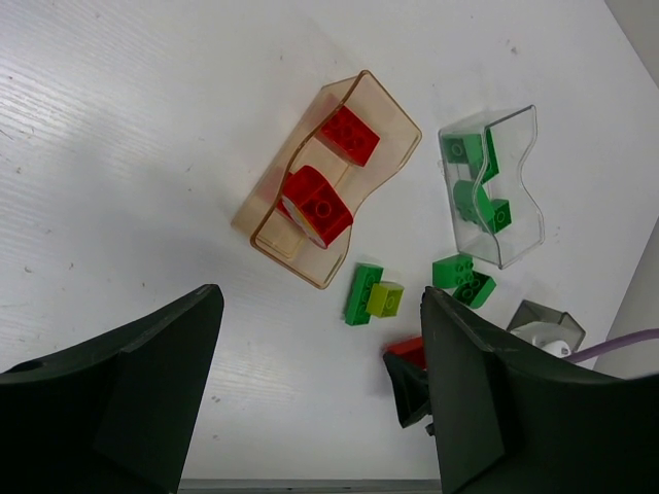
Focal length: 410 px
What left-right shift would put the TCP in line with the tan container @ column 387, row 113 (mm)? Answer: It comes to 53mm right.
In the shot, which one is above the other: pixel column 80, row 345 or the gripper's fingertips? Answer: The gripper's fingertips appear above pixel column 80, row 345 in the shot.
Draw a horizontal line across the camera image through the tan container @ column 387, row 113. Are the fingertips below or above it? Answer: The fingertips appear below the tan container @ column 387, row 113 in the camera image.
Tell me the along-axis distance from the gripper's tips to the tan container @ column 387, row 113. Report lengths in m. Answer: Roughly 0.227m ahead of the tips.
